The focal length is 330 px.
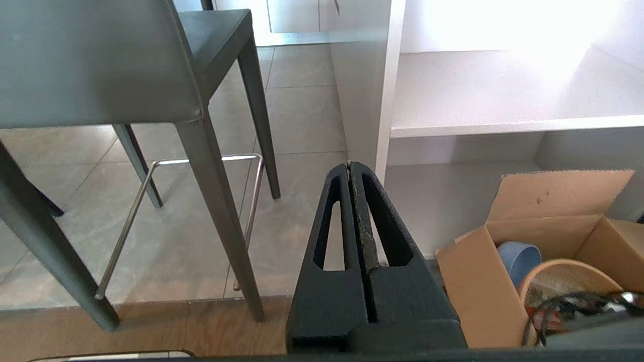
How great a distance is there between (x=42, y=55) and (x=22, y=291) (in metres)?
0.809

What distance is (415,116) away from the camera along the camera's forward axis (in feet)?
1.771

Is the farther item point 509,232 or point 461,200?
point 461,200

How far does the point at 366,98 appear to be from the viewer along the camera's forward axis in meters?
0.622

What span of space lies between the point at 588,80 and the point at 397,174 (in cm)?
49.3

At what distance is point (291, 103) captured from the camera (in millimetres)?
1583

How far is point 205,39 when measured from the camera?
53.7 cm

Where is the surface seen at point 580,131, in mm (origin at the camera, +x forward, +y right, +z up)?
(813, 649, 129)

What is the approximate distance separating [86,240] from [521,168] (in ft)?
4.397

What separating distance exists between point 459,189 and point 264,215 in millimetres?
588

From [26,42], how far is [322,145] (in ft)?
3.290

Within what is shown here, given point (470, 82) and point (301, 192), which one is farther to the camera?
point (301, 192)

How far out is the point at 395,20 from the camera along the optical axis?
409 mm

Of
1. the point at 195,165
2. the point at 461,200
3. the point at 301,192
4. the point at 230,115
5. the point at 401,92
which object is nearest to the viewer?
the point at 195,165

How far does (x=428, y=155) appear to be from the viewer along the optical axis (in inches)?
39.19

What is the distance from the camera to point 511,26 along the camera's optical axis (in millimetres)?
738

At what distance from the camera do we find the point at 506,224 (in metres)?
0.680

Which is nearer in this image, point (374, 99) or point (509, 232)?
point (374, 99)

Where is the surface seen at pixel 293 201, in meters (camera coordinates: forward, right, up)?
(1.074, -0.102, -0.063)

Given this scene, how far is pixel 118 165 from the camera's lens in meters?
1.271

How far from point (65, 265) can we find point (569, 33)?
1202mm

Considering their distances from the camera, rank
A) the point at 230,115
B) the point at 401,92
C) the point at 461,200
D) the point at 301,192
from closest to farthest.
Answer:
the point at 401,92, the point at 461,200, the point at 301,192, the point at 230,115

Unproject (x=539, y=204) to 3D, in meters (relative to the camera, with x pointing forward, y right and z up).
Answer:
(0.649, 0.434, -0.045)
